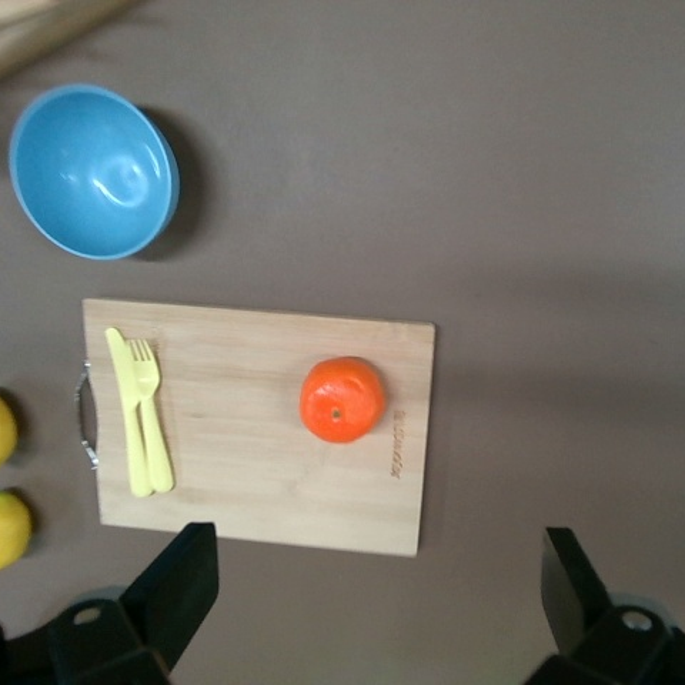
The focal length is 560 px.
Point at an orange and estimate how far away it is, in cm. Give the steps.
Location: (343, 396)
Edge pixels: (300, 399), (386, 399)
Size in the image = 386 − 300 = 86 px
Physical size ≈ 7.4 cm
Depth = focal length × physical size ÷ size in the image = 560 × 7.4 ÷ 86 = 48.2 cm
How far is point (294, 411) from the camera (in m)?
0.533
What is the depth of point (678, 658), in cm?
10.1
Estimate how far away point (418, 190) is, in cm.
48.9
